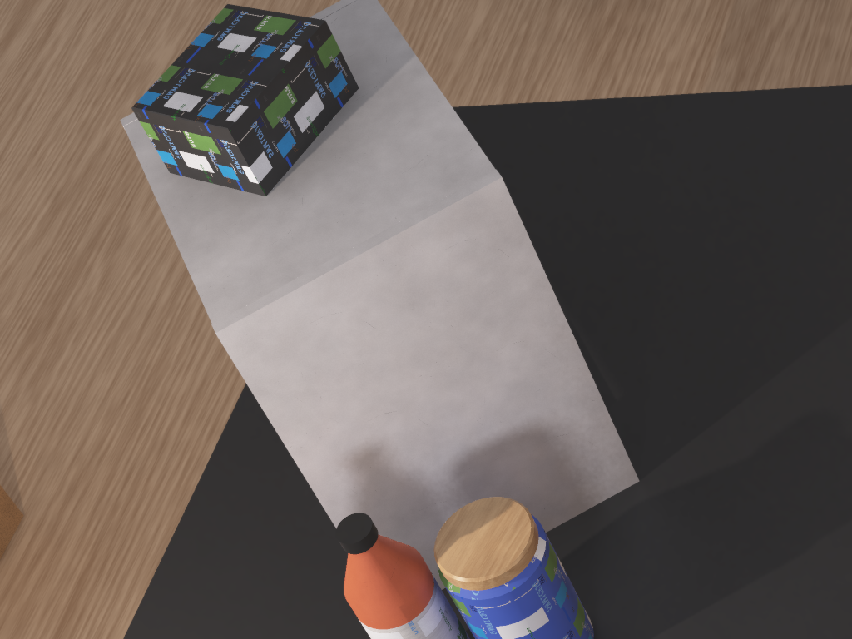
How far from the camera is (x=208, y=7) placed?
149.30 inches

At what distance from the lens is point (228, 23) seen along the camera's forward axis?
171.3cm

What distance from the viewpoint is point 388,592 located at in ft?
5.271

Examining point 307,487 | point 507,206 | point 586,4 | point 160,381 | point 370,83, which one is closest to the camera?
point 507,206

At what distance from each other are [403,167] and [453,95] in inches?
68.64

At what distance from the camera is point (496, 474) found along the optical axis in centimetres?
174.6

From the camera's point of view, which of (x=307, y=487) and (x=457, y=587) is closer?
(x=457, y=587)

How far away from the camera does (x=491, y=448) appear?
172.7 centimetres

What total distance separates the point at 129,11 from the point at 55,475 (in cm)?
115.2

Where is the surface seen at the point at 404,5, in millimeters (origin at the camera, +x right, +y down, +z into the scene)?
(-36, -537, 3572)

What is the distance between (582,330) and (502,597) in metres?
0.422

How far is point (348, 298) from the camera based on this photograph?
1586mm

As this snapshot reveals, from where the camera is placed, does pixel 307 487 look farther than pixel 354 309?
Yes

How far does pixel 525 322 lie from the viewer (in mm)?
1660

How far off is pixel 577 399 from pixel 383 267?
240 millimetres

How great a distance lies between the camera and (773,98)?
6.870 feet

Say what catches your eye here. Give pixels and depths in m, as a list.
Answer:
- box [246,98]: 1.629 m
- jar [507,574]: 1.594 m

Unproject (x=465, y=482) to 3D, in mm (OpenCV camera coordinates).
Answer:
(33, 135, 1739)
